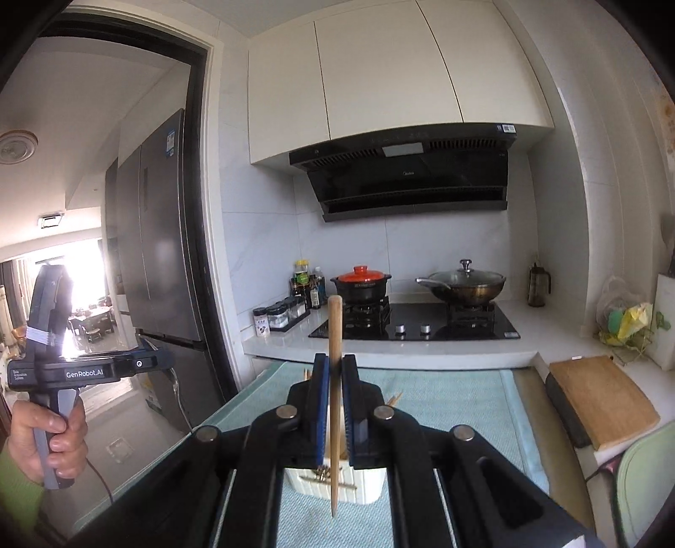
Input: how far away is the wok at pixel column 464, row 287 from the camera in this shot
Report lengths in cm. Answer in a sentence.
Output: The range from the camera to the wok at pixel column 464, row 287 is 77.9 cm.
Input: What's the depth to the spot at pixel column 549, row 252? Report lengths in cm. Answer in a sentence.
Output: The spot at pixel column 549, row 252 sits 81.7 cm from the camera.
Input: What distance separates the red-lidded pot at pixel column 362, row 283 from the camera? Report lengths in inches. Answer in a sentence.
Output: In this image, the depth of the red-lidded pot at pixel column 362, row 283 is roughly 38.5 in.
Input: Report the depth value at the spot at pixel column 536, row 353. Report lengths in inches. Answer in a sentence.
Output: From the viewpoint of this photo, the spot at pixel column 536, row 353 is 22.2 in away.
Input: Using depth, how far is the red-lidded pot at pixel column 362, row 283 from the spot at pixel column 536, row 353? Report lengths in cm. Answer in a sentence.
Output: The segment joining the red-lidded pot at pixel column 362, row 283 and the spot at pixel column 536, row 353 has a length of 66.5 cm.
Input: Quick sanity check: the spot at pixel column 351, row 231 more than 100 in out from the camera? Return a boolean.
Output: False
